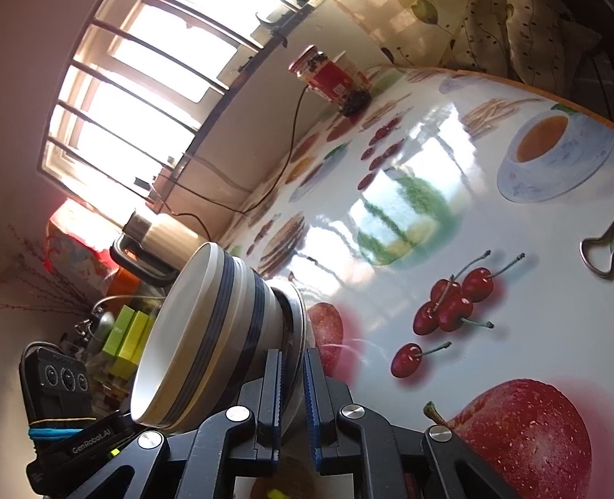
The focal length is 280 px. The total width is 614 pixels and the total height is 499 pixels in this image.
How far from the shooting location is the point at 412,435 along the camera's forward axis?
0.067 m

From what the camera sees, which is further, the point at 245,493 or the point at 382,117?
the point at 382,117

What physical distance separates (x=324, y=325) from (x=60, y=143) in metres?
1.025

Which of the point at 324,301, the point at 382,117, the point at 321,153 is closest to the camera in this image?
the point at 324,301

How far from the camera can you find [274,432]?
67 mm

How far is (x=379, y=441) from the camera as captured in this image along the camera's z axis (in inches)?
2.36

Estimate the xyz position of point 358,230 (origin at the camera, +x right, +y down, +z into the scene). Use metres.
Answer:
(0.043, -0.016, 0.234)

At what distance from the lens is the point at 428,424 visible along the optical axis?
9.7 centimetres

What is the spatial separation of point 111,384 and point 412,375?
1.153 metres

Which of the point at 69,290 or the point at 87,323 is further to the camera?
the point at 69,290

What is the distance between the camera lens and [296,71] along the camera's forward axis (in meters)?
0.405

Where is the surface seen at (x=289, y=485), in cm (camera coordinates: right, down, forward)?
(-0.8, 13.8, 12.4)

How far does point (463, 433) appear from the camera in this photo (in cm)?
8.2

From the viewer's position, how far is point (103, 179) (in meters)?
0.742

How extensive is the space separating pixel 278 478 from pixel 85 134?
103.5 centimetres

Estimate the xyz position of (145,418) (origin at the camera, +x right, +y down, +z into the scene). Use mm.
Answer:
(-78, 80, 102)

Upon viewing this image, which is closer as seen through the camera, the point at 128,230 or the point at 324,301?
the point at 324,301

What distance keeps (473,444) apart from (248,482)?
6.24 inches

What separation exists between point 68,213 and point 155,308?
1.467 feet

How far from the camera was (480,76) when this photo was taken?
0.665 ft

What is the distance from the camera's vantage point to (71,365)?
6.97 inches

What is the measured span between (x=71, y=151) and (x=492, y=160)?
103.8 cm

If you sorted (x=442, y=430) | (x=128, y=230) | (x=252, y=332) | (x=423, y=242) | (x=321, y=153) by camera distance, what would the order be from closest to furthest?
(x=442, y=430), (x=252, y=332), (x=423, y=242), (x=321, y=153), (x=128, y=230)
